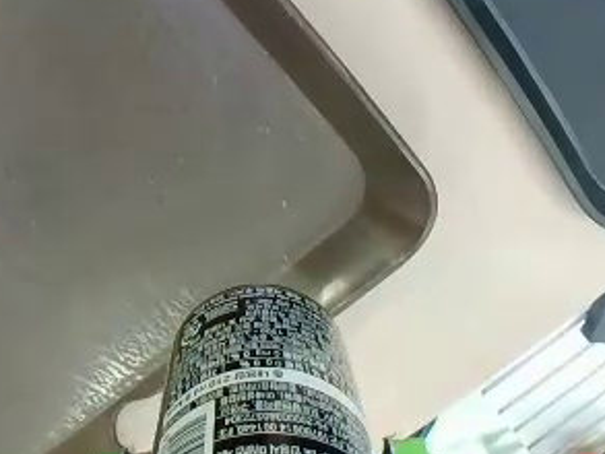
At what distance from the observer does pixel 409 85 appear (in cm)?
29.5

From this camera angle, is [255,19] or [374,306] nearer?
[255,19]

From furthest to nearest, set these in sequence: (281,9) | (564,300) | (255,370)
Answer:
(564,300) > (281,9) > (255,370)

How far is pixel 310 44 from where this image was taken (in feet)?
0.858

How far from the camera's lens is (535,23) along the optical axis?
29.0 cm

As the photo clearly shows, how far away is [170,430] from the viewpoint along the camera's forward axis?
0.142 meters

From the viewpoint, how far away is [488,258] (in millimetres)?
339

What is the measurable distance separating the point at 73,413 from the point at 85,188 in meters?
0.117

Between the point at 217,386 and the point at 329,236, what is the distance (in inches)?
6.84

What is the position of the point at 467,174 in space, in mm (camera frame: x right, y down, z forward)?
(71, -23, 318)

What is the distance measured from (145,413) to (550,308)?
0.670 ft

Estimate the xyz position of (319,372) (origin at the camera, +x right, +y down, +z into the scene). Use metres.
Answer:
(0.004, 0.030, 0.152)

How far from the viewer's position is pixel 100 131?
0.276 meters

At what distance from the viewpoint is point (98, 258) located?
30.0 centimetres

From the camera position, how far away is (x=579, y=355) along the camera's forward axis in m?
0.584

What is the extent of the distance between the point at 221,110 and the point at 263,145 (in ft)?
0.071

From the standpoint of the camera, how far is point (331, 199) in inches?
12.02

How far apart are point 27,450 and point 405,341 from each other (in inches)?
7.61

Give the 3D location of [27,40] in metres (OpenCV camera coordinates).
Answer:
(-0.099, -0.069, 0.255)

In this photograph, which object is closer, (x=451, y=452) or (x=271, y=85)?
(x=271, y=85)

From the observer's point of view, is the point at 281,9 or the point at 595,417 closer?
the point at 281,9

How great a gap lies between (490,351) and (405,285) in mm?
66

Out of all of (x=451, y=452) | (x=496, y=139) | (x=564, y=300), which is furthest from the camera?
(x=451, y=452)
